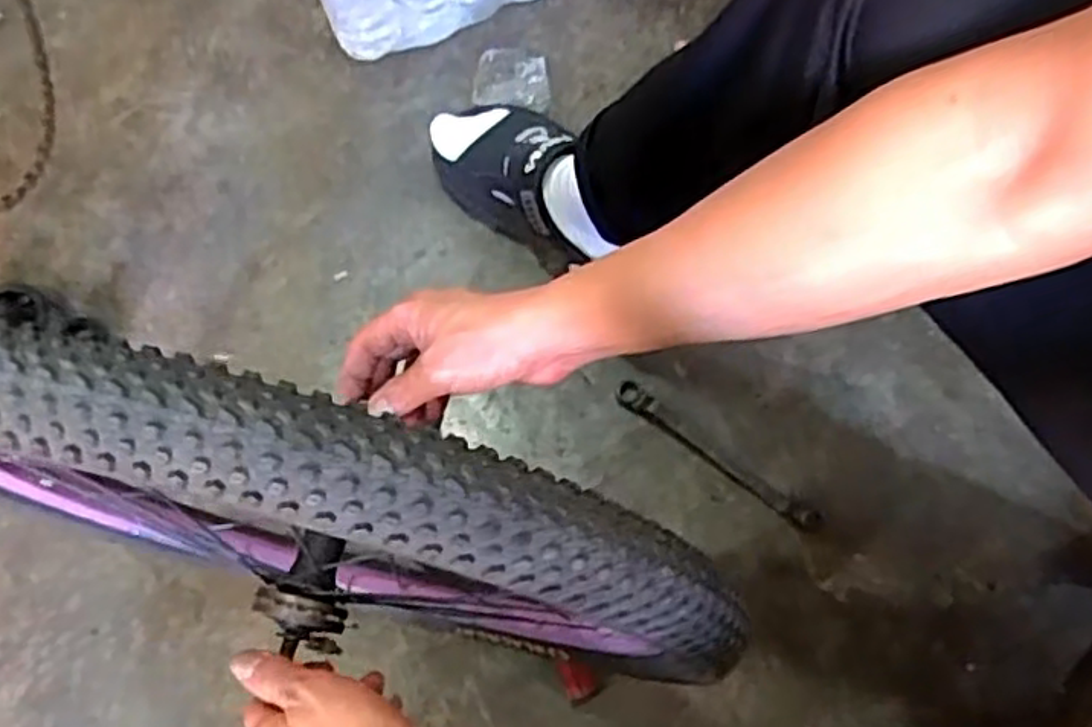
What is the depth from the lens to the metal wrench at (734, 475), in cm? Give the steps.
Opposite edges: (618, 388), (820, 530)
Actual size across the view ≈ 22.1 cm
Size in pixels = √((820 − 618)² + (530 − 388)²) = 247 px
Focal length ≈ 890 px
Depth = focal length × actual size / size in pixels = 890 × 22.1 / 247 = 79.6 cm
